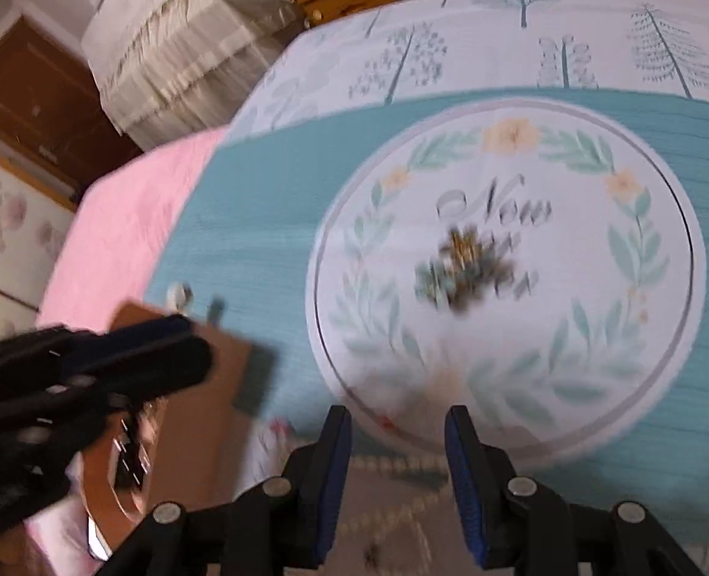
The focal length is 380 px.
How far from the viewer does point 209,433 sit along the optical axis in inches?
7.72

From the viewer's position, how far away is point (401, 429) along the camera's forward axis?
0.15 m

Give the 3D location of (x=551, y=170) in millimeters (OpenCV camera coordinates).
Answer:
(97, -62, 162)

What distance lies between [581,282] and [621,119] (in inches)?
4.20

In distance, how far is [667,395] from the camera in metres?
0.10

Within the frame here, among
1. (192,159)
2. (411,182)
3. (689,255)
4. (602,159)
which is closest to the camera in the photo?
(689,255)

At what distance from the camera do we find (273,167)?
0.29m

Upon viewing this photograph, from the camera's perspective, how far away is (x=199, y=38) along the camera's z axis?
1.05m

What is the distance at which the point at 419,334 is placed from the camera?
16.4 centimetres

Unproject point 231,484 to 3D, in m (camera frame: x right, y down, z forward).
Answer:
(-0.075, 0.112, 0.188)

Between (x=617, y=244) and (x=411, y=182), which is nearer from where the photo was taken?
(x=617, y=244)

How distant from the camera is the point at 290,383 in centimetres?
19.3

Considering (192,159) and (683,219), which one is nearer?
(683,219)

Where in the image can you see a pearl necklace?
[396,515]

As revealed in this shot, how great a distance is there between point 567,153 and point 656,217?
5.8 centimetres

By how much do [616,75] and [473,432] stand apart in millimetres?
227

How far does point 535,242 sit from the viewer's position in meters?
0.15

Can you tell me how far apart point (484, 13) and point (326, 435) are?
0.35m
